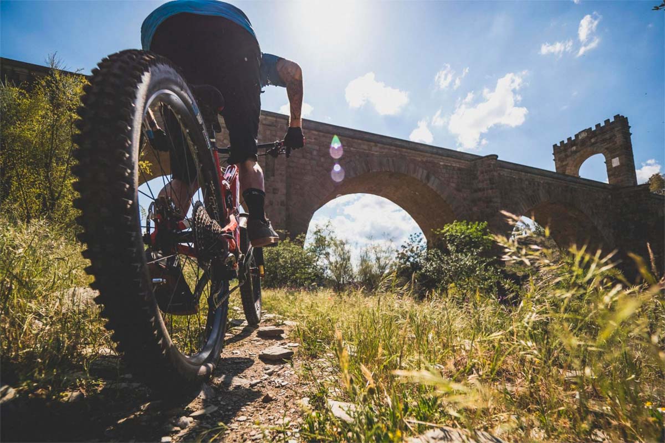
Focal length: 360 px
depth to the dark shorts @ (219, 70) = 1.132 m
